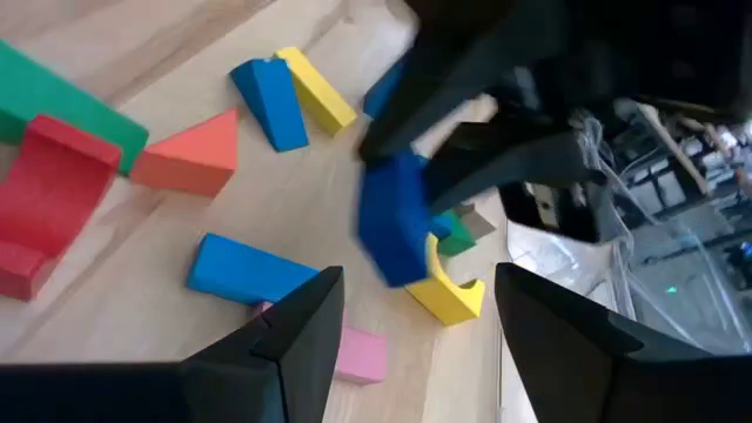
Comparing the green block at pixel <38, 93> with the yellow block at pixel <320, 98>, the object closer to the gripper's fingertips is the green block.
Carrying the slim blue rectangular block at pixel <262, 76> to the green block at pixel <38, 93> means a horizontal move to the left in the frame.
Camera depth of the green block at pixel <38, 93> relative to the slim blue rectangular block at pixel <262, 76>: closer.
